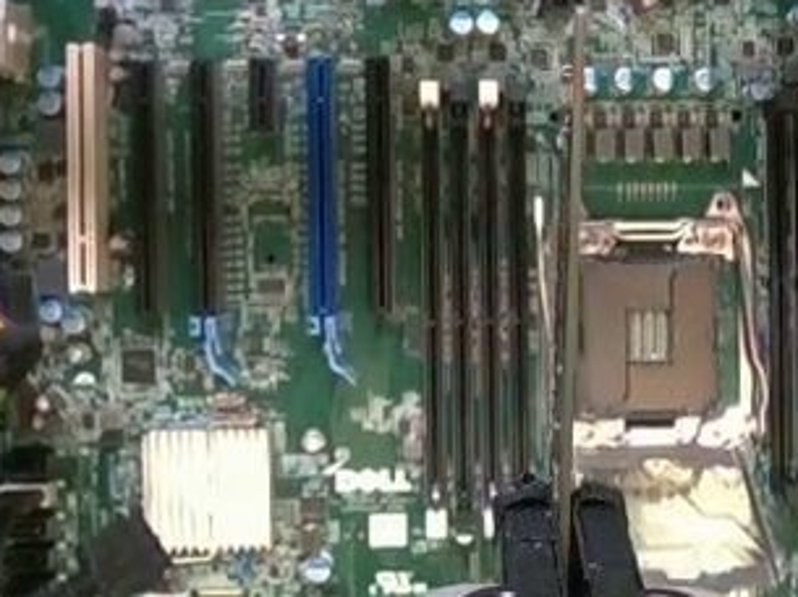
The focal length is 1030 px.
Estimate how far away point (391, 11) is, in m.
0.370
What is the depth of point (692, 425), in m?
0.371
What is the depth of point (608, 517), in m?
0.144
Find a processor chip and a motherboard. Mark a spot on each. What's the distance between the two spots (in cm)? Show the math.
Processor chip: at (650, 307), depth: about 37.1 cm
Motherboard: at (289, 229), depth: about 36.8 cm
Gap in the image plane: about 13.2 cm
Depth gap = 37.1 - 36.8 = 0.3 cm
Total distance = sqrt(gap in the image plane^2 + depth gap^2) = sqrt(13.2^2 + 0.3^2) = 13.2 cm
